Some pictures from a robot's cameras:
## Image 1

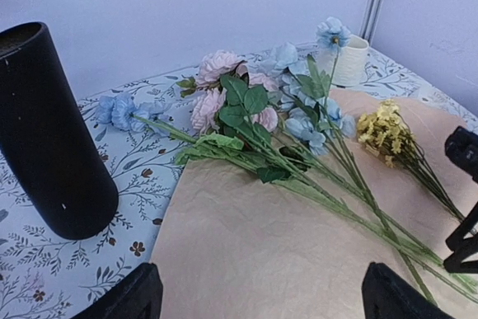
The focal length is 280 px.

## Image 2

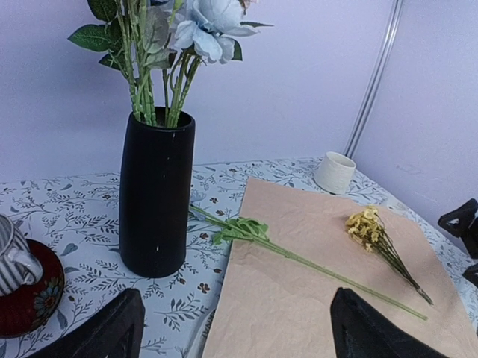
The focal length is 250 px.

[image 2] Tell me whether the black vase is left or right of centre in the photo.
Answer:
left
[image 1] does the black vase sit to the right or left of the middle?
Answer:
left
